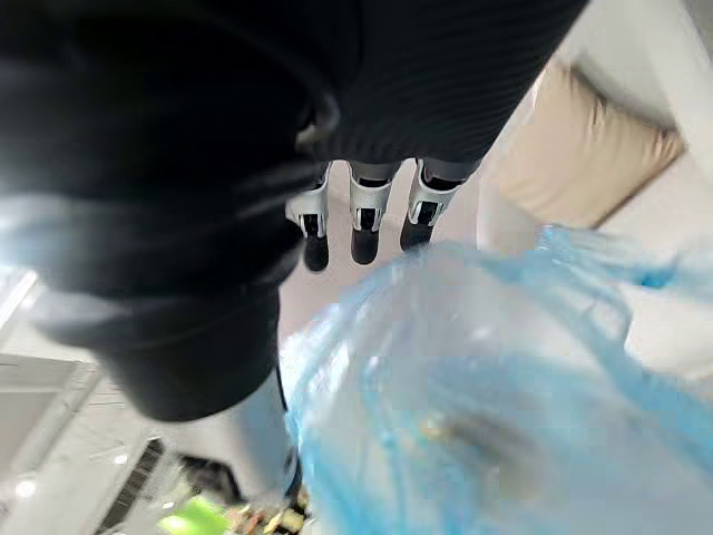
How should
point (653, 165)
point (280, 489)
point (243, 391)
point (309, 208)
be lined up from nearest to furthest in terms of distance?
point (243, 391), point (280, 489), point (309, 208), point (653, 165)

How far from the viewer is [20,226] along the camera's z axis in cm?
3.8

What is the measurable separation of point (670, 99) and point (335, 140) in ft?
2.06

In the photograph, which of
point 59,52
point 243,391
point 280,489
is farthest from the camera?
point 280,489

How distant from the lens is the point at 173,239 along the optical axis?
0.149ft

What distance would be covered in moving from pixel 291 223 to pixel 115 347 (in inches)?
1.28

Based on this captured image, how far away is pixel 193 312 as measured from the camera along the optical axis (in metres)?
0.05

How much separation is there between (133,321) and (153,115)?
2.6cm

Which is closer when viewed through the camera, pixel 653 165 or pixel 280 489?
pixel 280 489

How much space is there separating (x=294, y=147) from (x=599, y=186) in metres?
0.94

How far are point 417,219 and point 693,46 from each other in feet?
2.02

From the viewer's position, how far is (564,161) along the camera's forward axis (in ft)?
2.58

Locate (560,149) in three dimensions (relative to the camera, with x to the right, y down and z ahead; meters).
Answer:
(0.500, -0.306, 0.782)

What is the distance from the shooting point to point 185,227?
0.04m

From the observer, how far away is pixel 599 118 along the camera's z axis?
2.333 feet

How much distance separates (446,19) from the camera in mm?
43

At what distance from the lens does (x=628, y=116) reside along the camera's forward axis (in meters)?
0.69

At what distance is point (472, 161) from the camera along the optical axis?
101 mm

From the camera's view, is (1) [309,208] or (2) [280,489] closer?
(2) [280,489]

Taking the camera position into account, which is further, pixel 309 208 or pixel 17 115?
pixel 309 208

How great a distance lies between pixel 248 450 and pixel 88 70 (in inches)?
2.73

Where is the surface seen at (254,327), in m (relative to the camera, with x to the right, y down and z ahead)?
(-0.015, 0.007, 0.055)

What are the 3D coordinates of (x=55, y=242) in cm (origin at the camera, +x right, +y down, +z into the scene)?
(-3.4, -0.5, 3.9)
